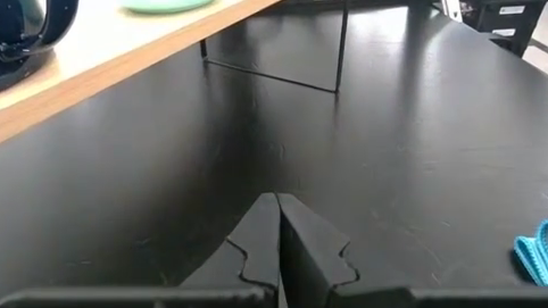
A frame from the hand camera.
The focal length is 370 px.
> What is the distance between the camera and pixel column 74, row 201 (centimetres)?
28.2
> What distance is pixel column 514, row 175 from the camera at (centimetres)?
30.5
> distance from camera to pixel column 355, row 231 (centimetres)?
26.1
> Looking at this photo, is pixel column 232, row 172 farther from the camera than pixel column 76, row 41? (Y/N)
Y
